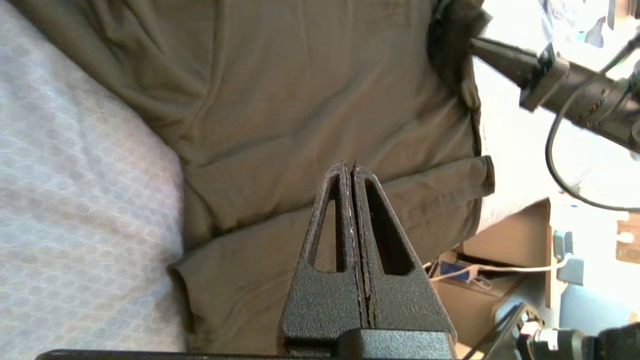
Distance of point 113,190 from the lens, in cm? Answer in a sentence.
Point 113,190 lies at roughly 19.1cm from the camera.

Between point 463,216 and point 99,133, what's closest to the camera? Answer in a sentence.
Depth-wise, of point 463,216 and point 99,133, the nearer is point 99,133.

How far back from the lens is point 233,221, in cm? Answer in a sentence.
The range from the camera to point 233,221 is 24.2cm.

